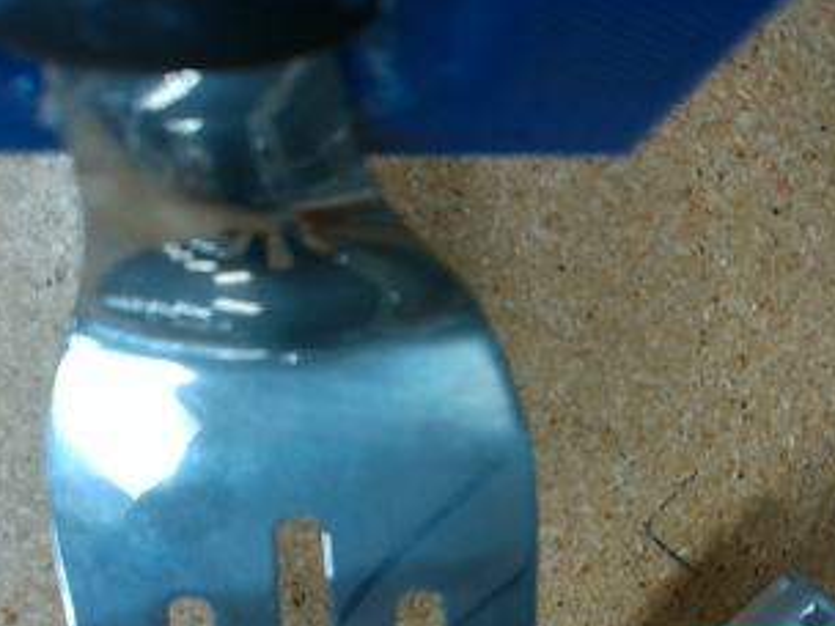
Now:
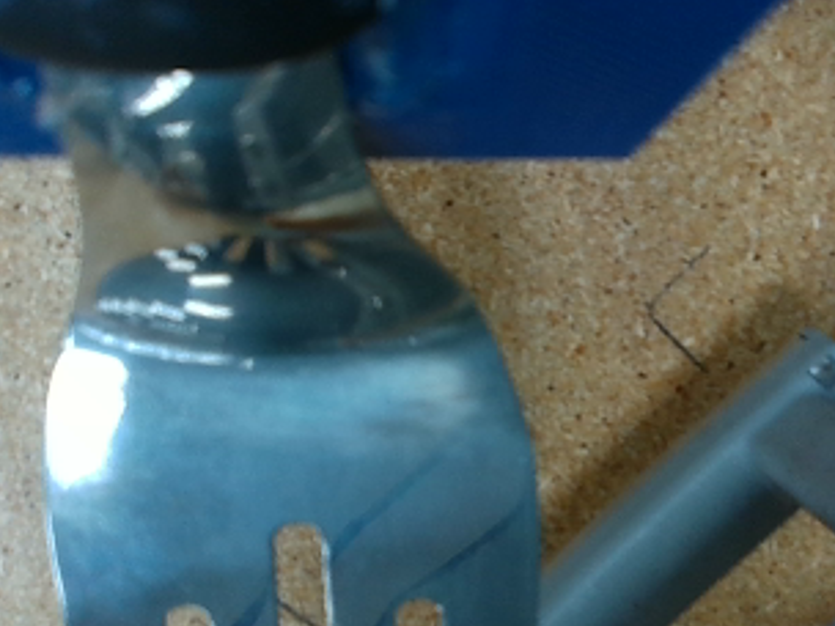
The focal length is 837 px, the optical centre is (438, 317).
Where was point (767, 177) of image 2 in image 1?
[747, 408]
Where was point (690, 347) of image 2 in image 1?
[685, 556]
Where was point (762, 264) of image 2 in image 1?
[745, 481]
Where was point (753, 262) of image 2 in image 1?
[738, 479]
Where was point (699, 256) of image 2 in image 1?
[689, 479]
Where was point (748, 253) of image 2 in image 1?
[733, 473]
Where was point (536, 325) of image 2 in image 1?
[545, 550]
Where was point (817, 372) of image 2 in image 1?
[805, 617]
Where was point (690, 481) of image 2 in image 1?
out of view
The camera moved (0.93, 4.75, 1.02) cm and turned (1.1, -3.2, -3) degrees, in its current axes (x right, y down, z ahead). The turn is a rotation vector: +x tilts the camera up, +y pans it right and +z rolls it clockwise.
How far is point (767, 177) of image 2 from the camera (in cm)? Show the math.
Match in image 1: (747, 408)
Lens distortion: small
Without the rotation = (747, 408) rotated by (-1.1, 3.2, 3) degrees = (796, 444)
Disparity in y = 444 − 177 = 267 px
Pixels from centre = 444 − 317 = 127 px
Depth = (focal length × move down − pixels from centre × move ahead) / disparity = (837 × 4.75 − 127 × 1.02) / 267 = (3975.75 − 129.54) / 267 = 3846.21 / 267 = 14.4 cm
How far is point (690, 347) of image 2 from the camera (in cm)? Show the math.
Match in image 1: (685, 556)
Lens distortion: small
Without the rotation = (685, 556) rotated by (-1.1, 3.2, 3) degrees = (725, 592)
Disparity in y = 592 − 347 = 245 px
Pixels from centre = 592 − 317 = 275 px
Depth = (focal length × move down − pixels from centre × move ahead) / disparity = (837 × 4.75 − 275 × 1.02) / 245 = (3975.75 − 280.5) / 245 = 3695.25 / 245 = 15.1 cm
